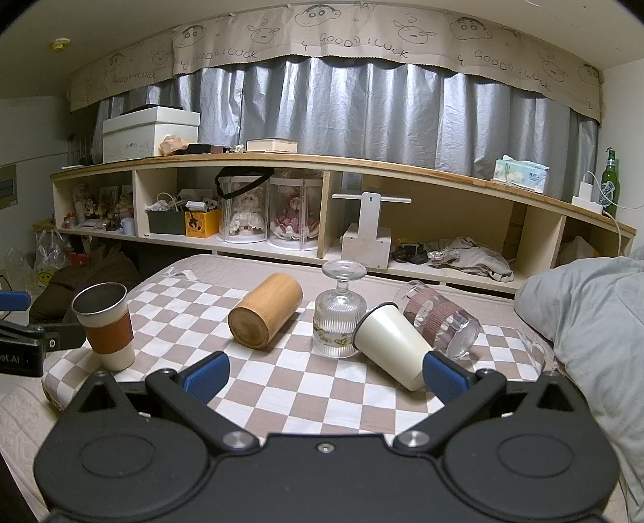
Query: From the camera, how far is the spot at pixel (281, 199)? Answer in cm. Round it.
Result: 94
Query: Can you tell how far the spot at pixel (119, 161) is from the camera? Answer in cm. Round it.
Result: 84
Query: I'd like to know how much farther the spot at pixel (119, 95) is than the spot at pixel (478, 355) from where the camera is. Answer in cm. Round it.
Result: 62
